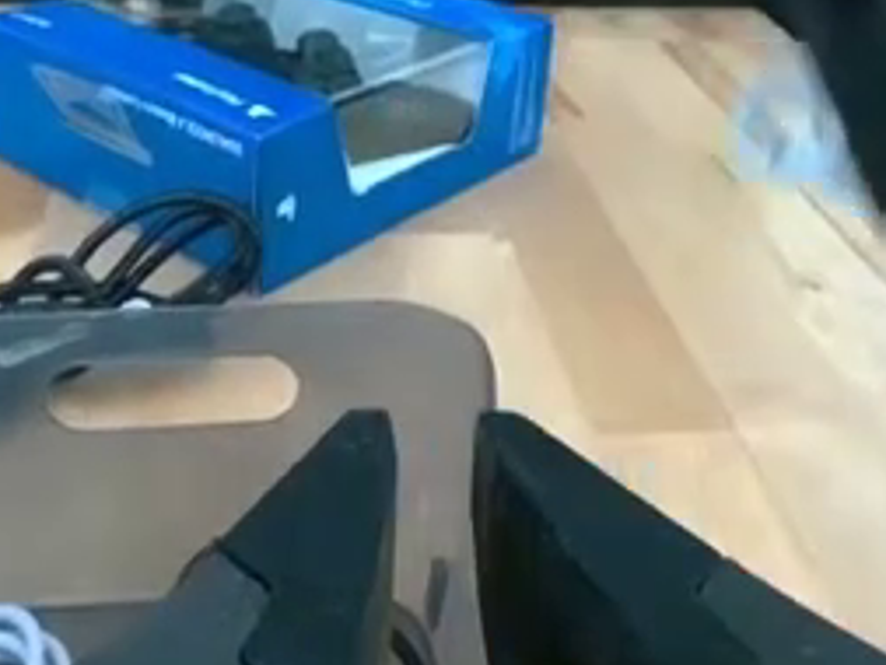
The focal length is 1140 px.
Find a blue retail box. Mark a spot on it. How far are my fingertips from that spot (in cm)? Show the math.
Where the fingertips would meet: pixel (434, 461), depth: about 11.0 cm
Blue retail box: pixel (313, 106), depth: about 41.4 cm
Forward = object depth - fingertip depth = 41.4 - 11.0 = 30.4 cm
Right of the fingertips: about -1.6 cm
Down from the fingertips: about -7.6 cm
Total distance = sqrt(forward^2 + right^2 + down^2) = sqrt(30.4^2 + (-1.6)^2 + (-7.6)^2) = 31.4 cm
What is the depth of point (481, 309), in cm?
41.8
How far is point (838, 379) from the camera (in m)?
0.386
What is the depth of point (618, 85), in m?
0.625
